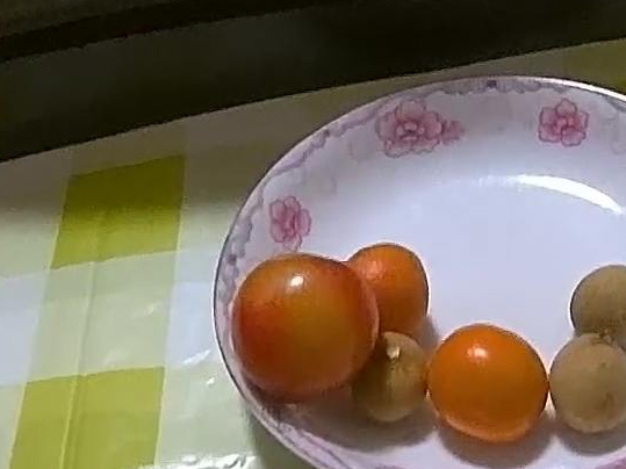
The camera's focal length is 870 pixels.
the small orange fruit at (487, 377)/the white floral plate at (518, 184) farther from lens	The white floral plate
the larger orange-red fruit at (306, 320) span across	0.042 m
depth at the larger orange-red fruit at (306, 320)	0.238 m
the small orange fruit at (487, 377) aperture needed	0.036 m
